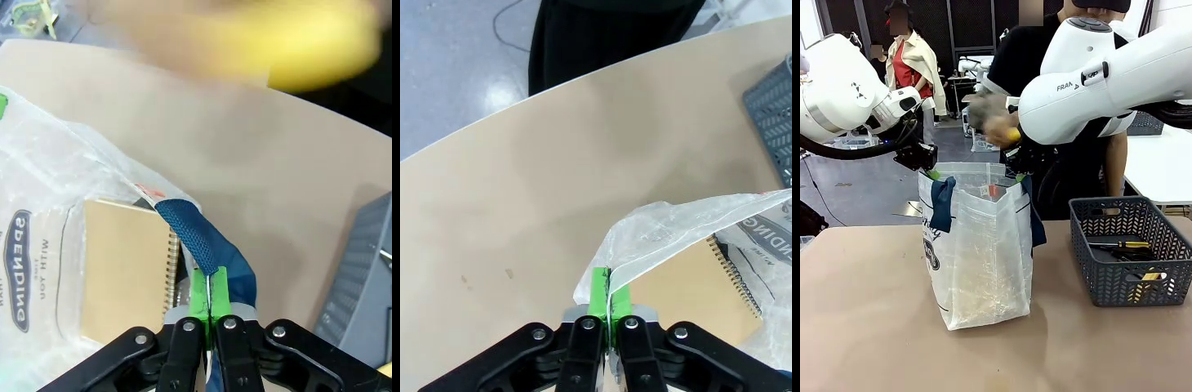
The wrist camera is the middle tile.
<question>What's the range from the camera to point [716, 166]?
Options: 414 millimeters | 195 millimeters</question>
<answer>414 millimeters</answer>
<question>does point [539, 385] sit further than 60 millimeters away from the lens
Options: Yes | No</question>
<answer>Yes</answer>
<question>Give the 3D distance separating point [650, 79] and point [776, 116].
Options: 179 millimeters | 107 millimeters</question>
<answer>179 millimeters</answer>
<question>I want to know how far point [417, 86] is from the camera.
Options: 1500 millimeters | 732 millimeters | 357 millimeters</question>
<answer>732 millimeters</answer>
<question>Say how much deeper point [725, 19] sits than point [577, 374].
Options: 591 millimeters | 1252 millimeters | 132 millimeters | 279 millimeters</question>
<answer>1252 millimeters</answer>
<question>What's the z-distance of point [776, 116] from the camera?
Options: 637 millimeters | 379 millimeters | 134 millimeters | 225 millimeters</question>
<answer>379 millimeters</answer>
